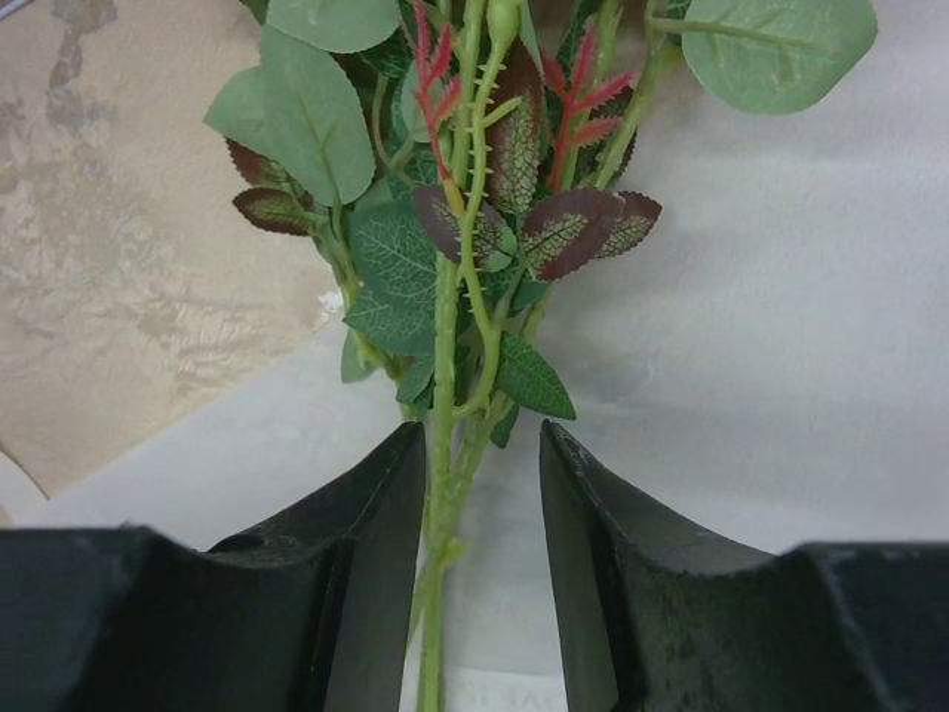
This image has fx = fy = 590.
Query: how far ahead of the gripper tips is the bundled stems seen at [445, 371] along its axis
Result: 24 millimeters.
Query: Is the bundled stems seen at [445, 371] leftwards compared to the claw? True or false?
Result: True.
